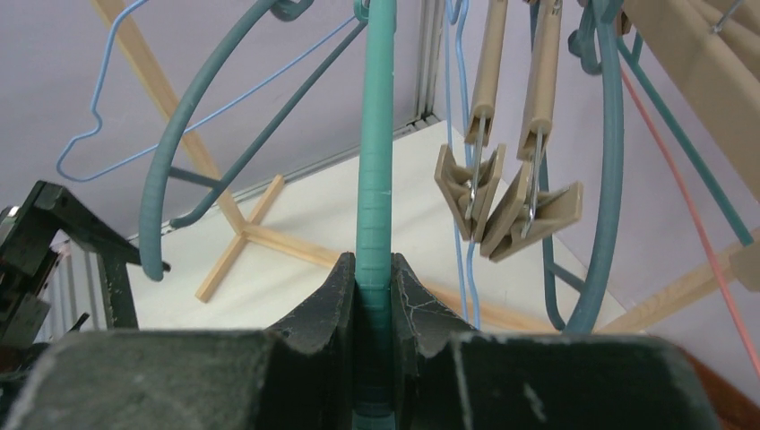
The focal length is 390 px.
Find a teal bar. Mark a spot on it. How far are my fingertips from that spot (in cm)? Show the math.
Where the fingertips would meet: pixel (373, 259), depth ≈ 15.0 cm
Teal bar: pixel (373, 340), depth ≈ 10.8 cm
Ahead = object depth - fingertip depth = 10.8 - 15.0 = -4.2 cm
Right of the fingertips ≈ 0.0 cm
Down from the fingertips ≈ 1.8 cm
Total distance = √(ahead² + right² + down²) = √((-4.2)² + 0.0² + 1.8²) = 4.6 cm
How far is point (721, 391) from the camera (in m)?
0.503
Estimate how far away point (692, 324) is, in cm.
52.4
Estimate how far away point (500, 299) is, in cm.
63.2
